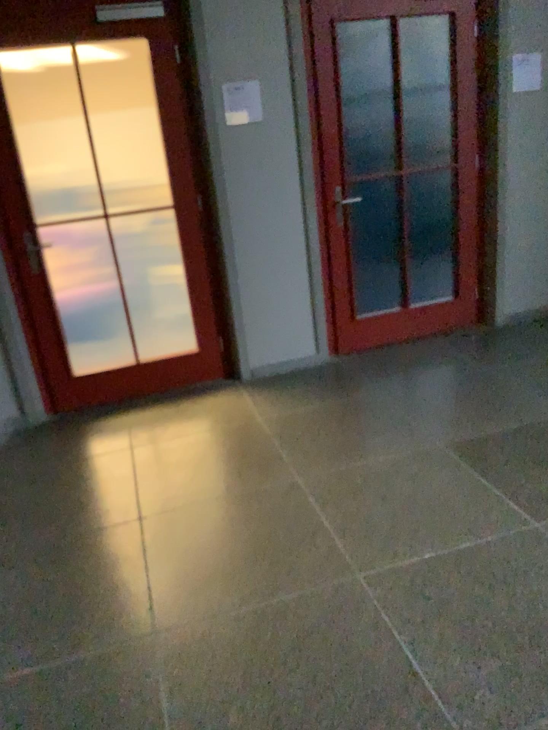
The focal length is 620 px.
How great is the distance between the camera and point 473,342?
4.07 m

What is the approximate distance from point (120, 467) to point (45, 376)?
0.96 meters

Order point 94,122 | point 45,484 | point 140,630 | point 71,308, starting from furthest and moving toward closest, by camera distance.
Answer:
point 71,308
point 94,122
point 45,484
point 140,630

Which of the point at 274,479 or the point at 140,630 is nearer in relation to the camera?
the point at 140,630

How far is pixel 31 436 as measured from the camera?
11.3 feet

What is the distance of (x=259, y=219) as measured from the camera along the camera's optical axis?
3.64 meters

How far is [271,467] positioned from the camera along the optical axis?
283cm

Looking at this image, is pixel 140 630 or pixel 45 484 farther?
pixel 45 484

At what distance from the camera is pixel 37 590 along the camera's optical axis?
2.18 m

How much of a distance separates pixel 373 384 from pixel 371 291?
80 centimetres

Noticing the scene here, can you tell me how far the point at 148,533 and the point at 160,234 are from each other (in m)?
1.83

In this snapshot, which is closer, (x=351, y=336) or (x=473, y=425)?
(x=473, y=425)

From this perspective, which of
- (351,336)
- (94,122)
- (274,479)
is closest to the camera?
(274,479)

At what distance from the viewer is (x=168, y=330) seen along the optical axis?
374 centimetres

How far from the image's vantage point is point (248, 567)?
217 cm

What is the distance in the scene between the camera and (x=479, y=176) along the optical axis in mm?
4023

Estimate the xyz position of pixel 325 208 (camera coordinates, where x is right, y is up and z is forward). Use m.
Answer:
(0.32, 0.92, 3.78)

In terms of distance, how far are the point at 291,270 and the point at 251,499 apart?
1.65 meters

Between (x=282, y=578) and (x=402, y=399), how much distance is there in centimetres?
152

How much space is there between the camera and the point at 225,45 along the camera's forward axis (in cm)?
330

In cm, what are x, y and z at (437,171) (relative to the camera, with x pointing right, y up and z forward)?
(105, 120, 395)

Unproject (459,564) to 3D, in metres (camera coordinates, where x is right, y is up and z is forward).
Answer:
(0.62, -0.70, 2.06)

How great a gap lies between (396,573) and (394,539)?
7.3 inches
